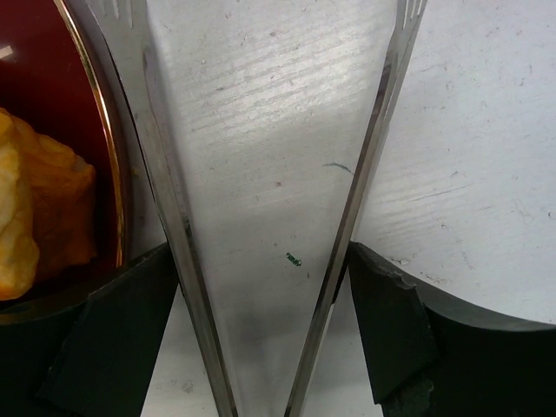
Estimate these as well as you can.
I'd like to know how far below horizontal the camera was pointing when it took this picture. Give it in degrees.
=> around 76 degrees
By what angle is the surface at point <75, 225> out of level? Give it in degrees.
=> around 77 degrees
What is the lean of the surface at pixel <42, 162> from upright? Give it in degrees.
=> around 10 degrees
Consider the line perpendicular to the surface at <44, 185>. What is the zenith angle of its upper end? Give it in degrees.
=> around 73 degrees
